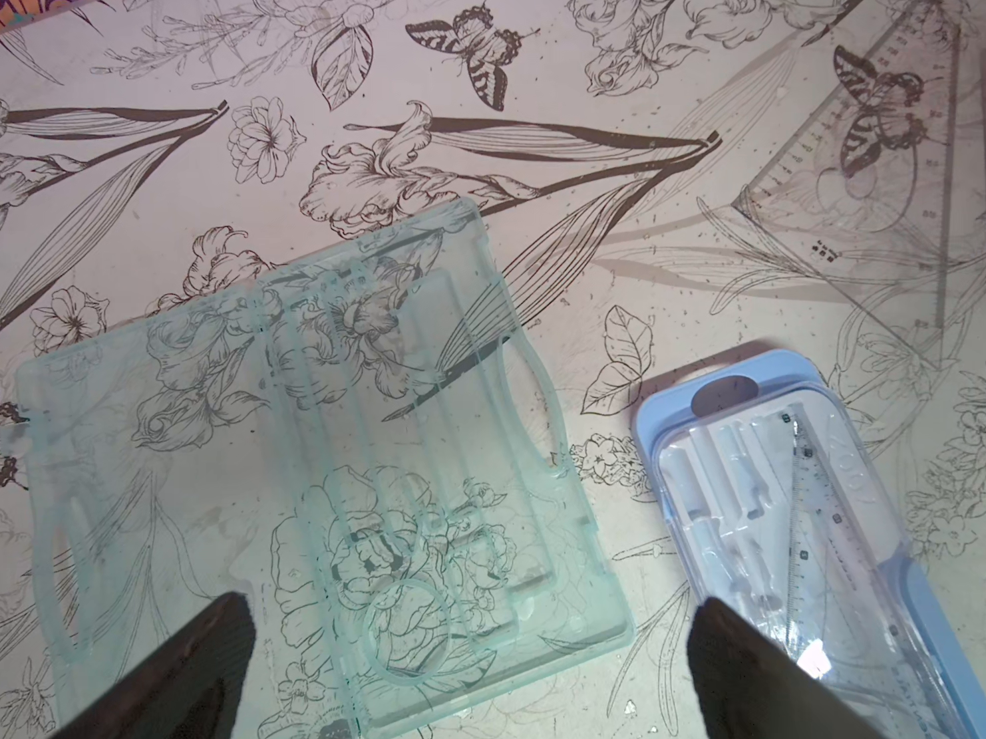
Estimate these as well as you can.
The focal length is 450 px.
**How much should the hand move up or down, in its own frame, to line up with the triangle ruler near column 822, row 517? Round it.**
Down: 8 cm

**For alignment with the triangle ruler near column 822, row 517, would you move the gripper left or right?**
Right

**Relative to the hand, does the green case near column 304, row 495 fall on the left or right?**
Left

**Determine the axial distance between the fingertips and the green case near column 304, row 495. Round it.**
14 cm

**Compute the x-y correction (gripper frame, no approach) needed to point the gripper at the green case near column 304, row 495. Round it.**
Left: 10 cm; down: 10 cm

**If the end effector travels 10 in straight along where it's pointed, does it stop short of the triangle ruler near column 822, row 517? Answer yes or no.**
No

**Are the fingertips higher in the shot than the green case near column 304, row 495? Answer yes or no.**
No

